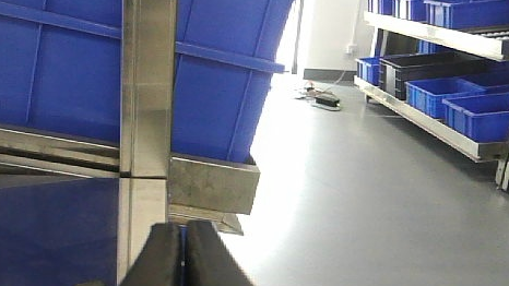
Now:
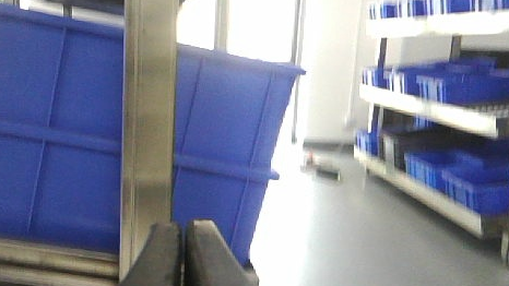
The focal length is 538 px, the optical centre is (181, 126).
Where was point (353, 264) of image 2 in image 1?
[349, 186]
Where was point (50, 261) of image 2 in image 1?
[50, 150]
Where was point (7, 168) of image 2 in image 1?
[3, 53]
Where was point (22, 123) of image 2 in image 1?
[17, 4]
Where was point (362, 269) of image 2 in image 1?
[357, 190]
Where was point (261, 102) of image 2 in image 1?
out of view
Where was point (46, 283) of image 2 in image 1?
[46, 167]
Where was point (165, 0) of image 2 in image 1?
out of view
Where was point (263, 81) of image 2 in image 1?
out of view
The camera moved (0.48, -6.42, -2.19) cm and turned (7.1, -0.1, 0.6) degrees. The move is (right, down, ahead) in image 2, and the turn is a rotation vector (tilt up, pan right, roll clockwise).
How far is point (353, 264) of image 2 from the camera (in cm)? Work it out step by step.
Same point in image 1: (349, 186)
Lens distortion: small
Without the rotation = (349, 186) rotated by (-7.1, 0.1, -0.6) degrees = (355, 253)
Disparity in y = 253 − 264 = -11 px
Pixels from centre = 253 − 126 = 127 px
Depth = (focal length × move down − pixels from centre × move ahead) ÷ disparity = (538 × (-6.42) − 127 × (-2.19)) ÷ (-11) = (-3453.96 − (-278.13)) ÷ (-11) = -3175.83 ÷ (-11) = 288.7 cm
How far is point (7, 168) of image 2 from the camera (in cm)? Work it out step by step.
Same point in image 1: (3, 53)
Lens distortion: small
Without the rotation = (3, 53) rotated by (-7.1, 0.1, -0.6) degrees = (5, 122)
Disparity in y = 122 − 168 = -46 px
Pixels from centre = 122 − 126 = -4 px
Depth = (focal length × move down − pixels from centre × move ahead) ÷ disparity = (538 × (-6.42) − (-4) × (-2.19)) ÷ (-46) = (-3453.96 − 8.76) ÷ (-46) = -3462.72 ÷ (-46) = 75.3 cm
